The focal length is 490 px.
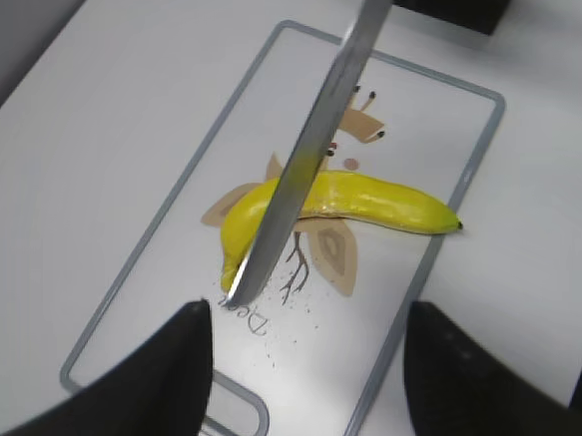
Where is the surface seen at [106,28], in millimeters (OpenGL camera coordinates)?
(-184, 190, -493)

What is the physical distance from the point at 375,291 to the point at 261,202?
11.1 cm

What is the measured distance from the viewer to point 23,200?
45.6cm

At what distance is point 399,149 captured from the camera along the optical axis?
0.401m

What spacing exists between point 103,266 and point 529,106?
0.375 metres

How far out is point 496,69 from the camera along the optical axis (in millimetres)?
404

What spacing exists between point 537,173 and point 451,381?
0.335m

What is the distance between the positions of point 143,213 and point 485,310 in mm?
288

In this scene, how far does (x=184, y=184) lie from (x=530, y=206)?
28.0cm

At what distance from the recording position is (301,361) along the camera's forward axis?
0.366 m

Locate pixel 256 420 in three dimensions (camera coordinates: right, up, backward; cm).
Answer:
(-2.5, -14.8, -36.2)

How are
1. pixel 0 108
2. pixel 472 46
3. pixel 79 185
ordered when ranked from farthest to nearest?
1. pixel 0 108
2. pixel 79 185
3. pixel 472 46

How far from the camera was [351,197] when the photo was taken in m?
0.363

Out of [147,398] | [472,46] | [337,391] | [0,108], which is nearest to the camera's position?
[147,398]

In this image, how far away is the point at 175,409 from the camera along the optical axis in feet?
0.300

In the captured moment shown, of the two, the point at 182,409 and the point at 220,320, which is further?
the point at 220,320

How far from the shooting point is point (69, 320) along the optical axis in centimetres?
41.4

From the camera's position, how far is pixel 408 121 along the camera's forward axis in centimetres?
40.6

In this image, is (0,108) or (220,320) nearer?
(220,320)

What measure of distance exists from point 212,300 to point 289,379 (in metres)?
0.086

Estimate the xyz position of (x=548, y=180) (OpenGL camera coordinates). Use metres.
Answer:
(0.196, 0.029, -0.373)

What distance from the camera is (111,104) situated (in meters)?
0.466

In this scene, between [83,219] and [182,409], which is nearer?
[182,409]
